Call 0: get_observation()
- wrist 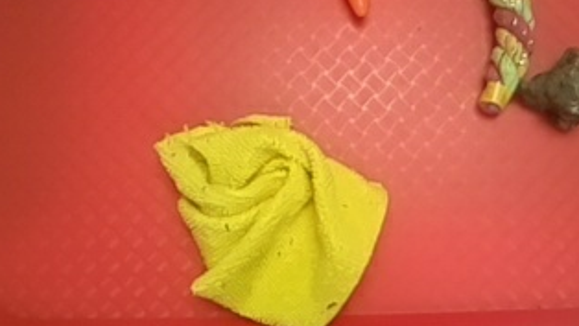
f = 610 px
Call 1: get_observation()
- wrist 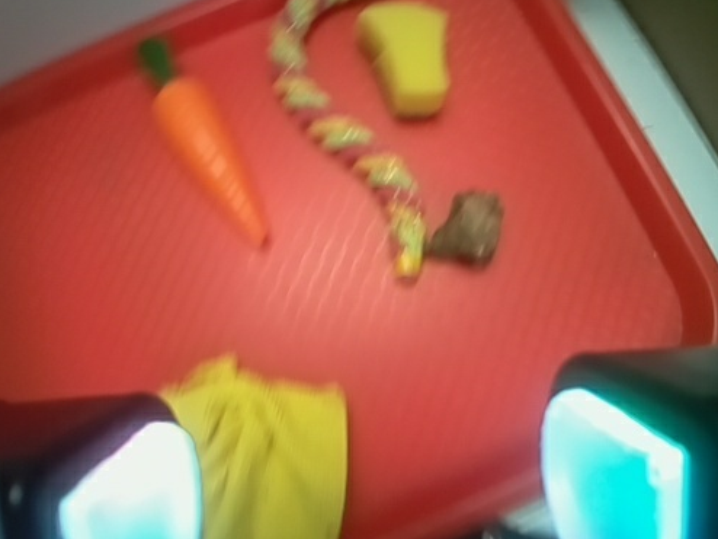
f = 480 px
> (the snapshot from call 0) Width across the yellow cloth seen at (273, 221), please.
102 mm or so.
